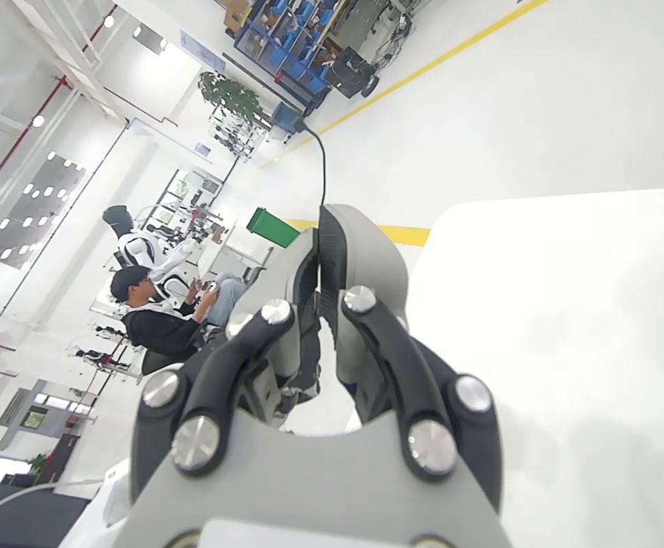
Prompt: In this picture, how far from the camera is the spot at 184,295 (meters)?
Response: 2.46m.

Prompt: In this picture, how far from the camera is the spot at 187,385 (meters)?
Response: 0.08m.

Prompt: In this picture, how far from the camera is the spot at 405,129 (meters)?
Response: 2.19m.

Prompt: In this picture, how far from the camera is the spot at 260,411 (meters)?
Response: 0.09m.

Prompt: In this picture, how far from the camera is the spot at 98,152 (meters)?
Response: 5.69m.

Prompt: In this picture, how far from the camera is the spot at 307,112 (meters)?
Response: 4.84m.

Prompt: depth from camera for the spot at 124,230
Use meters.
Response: Looks like 2.38m.

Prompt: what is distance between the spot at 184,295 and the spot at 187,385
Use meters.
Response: 2.65m or so.

